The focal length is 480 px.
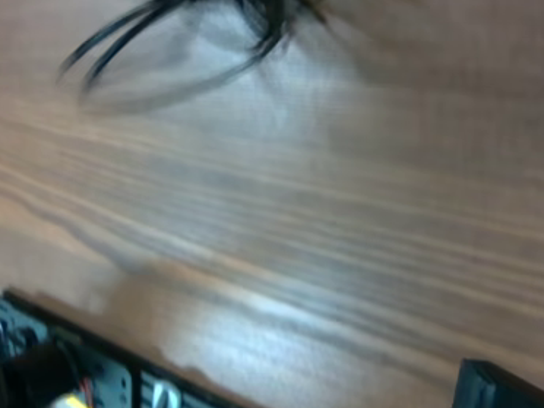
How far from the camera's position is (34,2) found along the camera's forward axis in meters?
0.440

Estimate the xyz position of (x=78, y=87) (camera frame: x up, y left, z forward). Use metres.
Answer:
(0.109, 0.181, 0.430)

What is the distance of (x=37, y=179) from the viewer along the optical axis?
486 millimetres

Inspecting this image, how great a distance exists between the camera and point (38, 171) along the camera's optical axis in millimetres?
482

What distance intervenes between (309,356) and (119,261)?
8.04 inches

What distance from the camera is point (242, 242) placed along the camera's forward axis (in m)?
0.370

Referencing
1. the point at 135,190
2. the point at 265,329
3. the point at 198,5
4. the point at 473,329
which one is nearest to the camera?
the point at 473,329

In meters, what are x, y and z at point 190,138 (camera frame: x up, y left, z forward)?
(0.053, 0.065, 0.376)

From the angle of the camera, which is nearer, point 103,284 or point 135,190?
point 135,190

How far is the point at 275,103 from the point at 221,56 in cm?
5.7

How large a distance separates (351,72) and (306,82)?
32 millimetres

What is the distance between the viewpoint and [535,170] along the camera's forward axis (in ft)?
0.873

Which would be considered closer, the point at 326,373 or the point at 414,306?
the point at 414,306

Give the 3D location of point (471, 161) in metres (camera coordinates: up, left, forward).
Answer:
(0.024, -0.114, 0.281)

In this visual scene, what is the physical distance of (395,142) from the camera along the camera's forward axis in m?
0.300

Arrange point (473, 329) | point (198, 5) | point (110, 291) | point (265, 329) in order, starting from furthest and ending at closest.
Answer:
point (110, 291) → point (265, 329) → point (198, 5) → point (473, 329)

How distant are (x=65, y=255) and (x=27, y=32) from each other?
22.8cm

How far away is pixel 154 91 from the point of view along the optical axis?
38.6 centimetres

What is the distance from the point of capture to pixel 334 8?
11.94 inches

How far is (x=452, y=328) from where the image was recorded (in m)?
0.303

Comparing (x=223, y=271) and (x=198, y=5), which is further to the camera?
(x=223, y=271)

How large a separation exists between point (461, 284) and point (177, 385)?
10.19 inches

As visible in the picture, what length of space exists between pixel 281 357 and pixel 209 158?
16.6 cm
